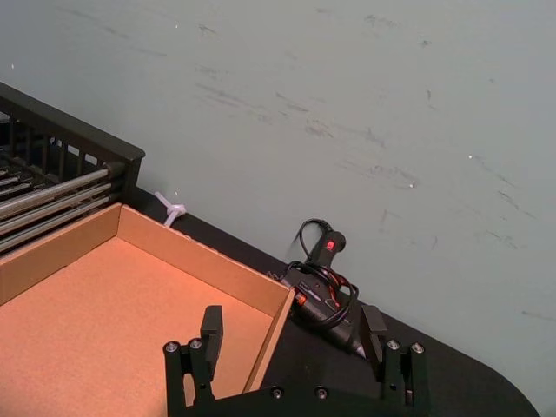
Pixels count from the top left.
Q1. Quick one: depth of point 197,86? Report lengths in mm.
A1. about 401 millimeters

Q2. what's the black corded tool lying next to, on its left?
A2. the open cardboard box

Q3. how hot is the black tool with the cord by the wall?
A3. Can't tell its temperature from a photo.

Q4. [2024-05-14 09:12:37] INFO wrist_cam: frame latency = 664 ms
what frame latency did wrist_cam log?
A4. It logged a frame latency of 664 ms.

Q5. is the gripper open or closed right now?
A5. It's open, with a wide gap between the two fingers.

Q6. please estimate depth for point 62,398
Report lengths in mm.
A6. about 212 millimeters

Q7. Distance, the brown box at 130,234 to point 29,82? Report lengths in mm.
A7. about 309 millimeters

